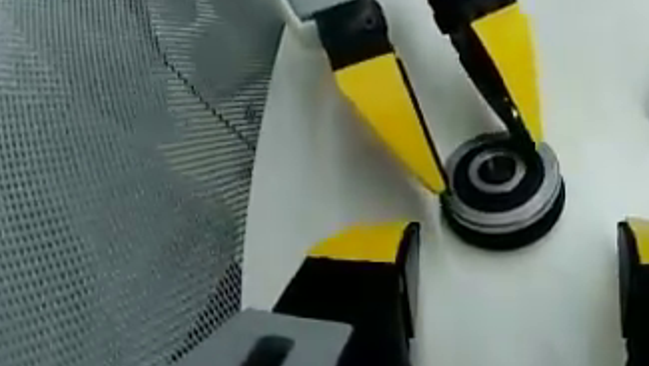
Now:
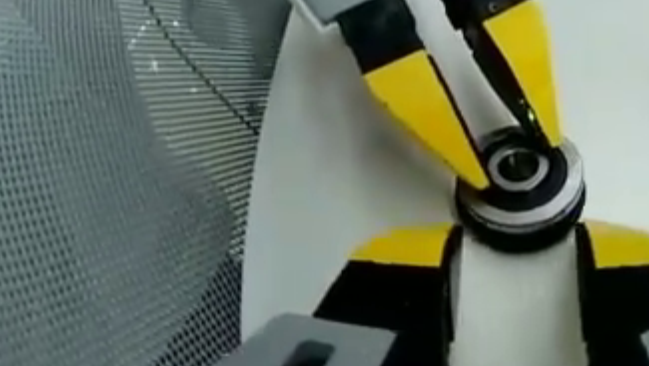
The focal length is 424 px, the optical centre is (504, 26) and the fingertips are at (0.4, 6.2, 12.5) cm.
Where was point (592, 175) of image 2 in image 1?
[568, 174]
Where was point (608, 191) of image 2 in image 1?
[583, 189]
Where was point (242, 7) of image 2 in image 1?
[237, 26]
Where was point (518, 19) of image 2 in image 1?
[504, 21]
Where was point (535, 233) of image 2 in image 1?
[513, 232]
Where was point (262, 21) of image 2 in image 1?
[257, 40]
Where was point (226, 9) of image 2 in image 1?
[222, 28]
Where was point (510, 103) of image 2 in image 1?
[495, 103]
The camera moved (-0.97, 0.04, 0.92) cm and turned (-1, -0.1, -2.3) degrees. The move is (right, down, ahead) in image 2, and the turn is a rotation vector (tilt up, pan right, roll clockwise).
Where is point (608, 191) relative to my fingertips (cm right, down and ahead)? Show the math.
Match in image 1: (583, 189)
Lens distortion: too large to triangulate
Estimated depth: about 14.1 cm
Right of the camera: about 3.7 cm
Down from the camera: about 5.9 cm
From the fingertips = (right, down, depth) - fingertips = (3.7, 5.9, 14.1) - (0.4, 6.2, 12.5) = (3.3, -0.3, 1.6) cm
Is that point where the fingertips would close? no
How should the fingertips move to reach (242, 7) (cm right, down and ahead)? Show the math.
Match in image 1: (237, 26)
Lens distortion: too large to triangulate
Estimated depth: about 25.0 cm
Right of the camera: about -17.9 cm
Down from the camera: about -1.3 cm
From the fingertips = (right, down, depth) - fingertips = (-17.9, -1.3, 25.0) - (0.4, 6.2, 12.5) = (-18.3, -7.5, 12.5) cm
Is that point where the fingertips would close? no
